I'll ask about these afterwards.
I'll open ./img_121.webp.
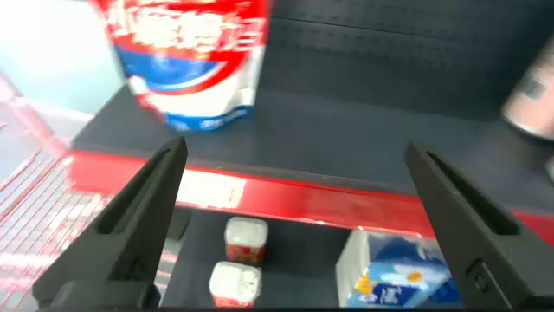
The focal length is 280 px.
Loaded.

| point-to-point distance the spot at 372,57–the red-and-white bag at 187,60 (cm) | 36.0 |
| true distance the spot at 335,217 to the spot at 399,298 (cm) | 38.5 |
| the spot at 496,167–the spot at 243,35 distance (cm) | 31.0 |
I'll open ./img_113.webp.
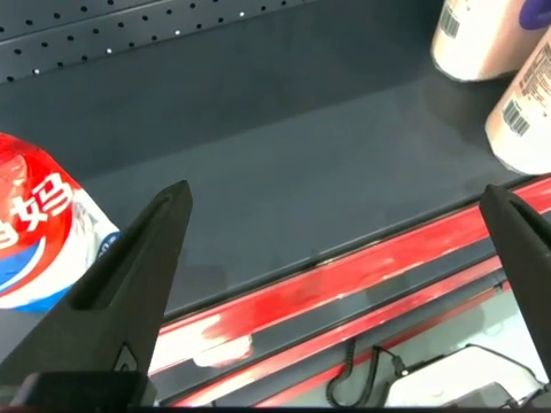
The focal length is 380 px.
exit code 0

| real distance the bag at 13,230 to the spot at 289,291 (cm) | 19.2 |
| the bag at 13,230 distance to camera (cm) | 23.6 |
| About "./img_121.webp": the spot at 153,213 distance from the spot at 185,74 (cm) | 20.4 |
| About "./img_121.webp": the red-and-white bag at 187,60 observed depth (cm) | 25.9 |
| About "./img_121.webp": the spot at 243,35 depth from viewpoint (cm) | 24.9 |
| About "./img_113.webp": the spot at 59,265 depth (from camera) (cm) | 27.9 |
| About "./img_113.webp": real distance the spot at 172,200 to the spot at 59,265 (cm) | 20.8 |
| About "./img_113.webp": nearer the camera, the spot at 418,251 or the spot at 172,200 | spot at 172,200 |
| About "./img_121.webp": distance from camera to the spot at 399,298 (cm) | 54.7 |
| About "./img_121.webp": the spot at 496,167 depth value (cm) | 32.0 |
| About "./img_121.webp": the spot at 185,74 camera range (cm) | 26.6 |
